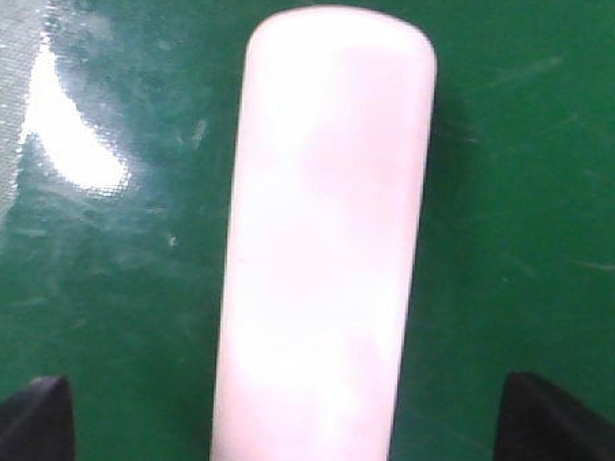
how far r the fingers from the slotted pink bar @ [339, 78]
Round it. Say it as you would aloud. seven centimetres
